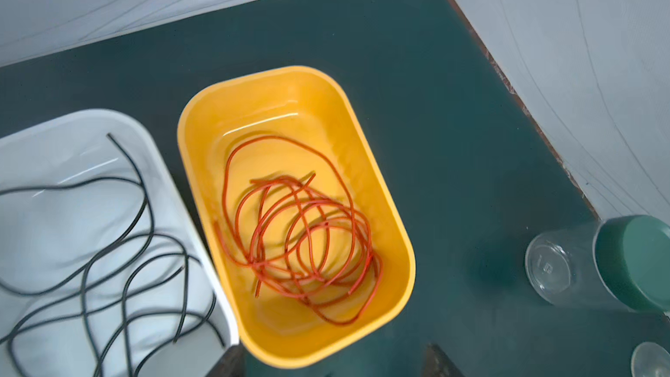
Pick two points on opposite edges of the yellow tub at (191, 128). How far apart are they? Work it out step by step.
Real size ≈ 24.4 cm
Edge pixels: (248, 76), (346, 346)
Size in pixels = sqrt((346 - 248)^2 + (346 - 76)^2) = 287 px
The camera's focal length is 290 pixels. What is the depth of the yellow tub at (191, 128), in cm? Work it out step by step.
Depth = focal length * real size / size in pixels = 290 * 24.4 / 287 = 24.7 cm
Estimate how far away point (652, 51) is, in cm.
33.2
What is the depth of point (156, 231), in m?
0.284
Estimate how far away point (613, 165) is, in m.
0.412
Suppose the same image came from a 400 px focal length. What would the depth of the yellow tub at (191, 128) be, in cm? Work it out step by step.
Depth = focal length * real size / size in pixels = 400 * 24.4 / 287 = 34.0 cm
